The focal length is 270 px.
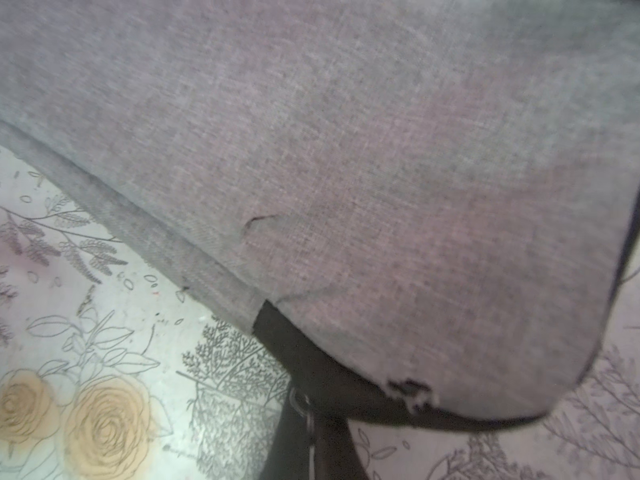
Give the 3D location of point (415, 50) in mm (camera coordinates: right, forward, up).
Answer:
(31, 89, 58)

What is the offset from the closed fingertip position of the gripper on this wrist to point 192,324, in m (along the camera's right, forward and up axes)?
(-0.052, 0.017, 0.017)

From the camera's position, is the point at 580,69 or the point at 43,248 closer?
the point at 580,69

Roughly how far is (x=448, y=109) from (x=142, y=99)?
0.11 m

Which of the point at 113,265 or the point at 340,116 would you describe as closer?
the point at 340,116

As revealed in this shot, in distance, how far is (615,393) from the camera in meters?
0.10

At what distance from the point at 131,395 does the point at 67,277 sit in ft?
0.19

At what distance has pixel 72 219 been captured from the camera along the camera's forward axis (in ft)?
0.40

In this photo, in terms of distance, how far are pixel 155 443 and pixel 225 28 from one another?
0.484 ft

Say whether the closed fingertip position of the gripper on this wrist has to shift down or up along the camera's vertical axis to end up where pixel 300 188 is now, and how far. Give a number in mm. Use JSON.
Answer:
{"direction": "up", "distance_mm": 66}

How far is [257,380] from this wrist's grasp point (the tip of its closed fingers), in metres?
0.03

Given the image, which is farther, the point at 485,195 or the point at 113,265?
the point at 113,265

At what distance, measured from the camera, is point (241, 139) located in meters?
0.09

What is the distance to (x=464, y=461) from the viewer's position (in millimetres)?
99

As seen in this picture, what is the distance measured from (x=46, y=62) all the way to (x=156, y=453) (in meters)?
0.16

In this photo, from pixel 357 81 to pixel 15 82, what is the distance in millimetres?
151

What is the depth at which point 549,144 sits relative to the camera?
0.270ft

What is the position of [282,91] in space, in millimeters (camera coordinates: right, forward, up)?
(-12, 86, 44)

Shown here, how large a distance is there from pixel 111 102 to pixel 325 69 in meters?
0.09

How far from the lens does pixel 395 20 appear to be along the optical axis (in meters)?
0.09

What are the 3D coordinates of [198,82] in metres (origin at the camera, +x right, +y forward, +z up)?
(-0.041, 0.089, 0.049)

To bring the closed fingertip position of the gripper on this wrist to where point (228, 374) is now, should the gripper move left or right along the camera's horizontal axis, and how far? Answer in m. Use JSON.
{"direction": "left", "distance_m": 0.035}

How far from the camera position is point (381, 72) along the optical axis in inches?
3.44

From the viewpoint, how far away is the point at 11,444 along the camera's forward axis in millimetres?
107

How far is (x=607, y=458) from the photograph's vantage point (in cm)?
9.6
